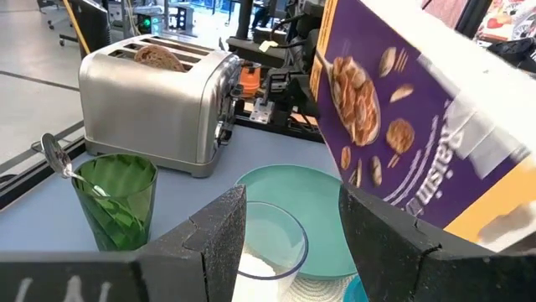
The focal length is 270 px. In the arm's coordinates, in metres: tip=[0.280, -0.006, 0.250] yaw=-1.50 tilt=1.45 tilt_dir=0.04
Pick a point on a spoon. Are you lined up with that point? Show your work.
Spoon: pixel (56, 157)
Spot straight below the gripper: below the picture
Offset right in the picture ≈ -0.220 m
Offset up in the picture ≈ 0.163 m
Picture right, in the arm's axes = (cos(yaw), sin(yaw)) = (cos(-1.50), sin(-1.50)) = (0.071, -0.997)
Picture up, in the arm's axes = (-sin(yaw), cos(yaw)) = (0.997, 0.071)
Move = offset right × picture right + offset up × picture up = -0.220 × (0.071, -0.997) + 0.163 × (0.997, 0.071) = (0.147, 0.231) m
Goal = tip + move = (0.280, -0.006) + (0.147, 0.231) = (0.427, 0.225) m
Distance to move = √(0.147² + 0.231²) = 0.274 m
Lined up (within 0.02 m)? 0.274 ≥ 0.02, so no
